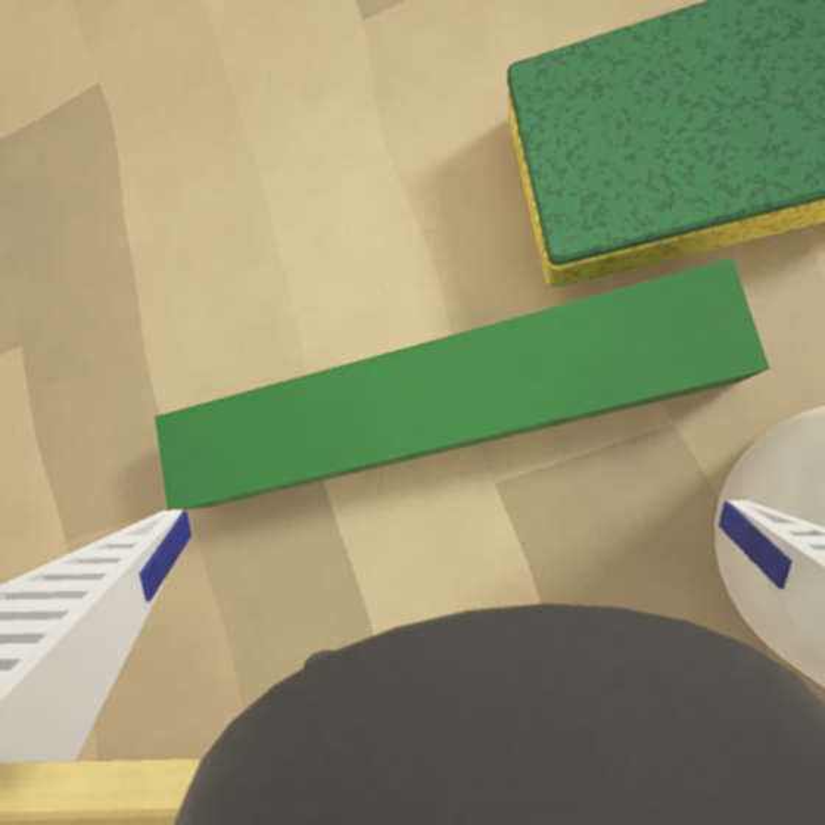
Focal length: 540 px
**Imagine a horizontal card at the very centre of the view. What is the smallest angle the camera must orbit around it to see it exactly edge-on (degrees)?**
76

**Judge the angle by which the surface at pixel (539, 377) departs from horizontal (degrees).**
0

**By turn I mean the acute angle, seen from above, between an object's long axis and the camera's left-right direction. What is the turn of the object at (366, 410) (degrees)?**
12

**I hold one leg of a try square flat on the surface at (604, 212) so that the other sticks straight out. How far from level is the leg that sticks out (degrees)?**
90

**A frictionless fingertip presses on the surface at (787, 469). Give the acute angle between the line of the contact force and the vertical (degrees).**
90

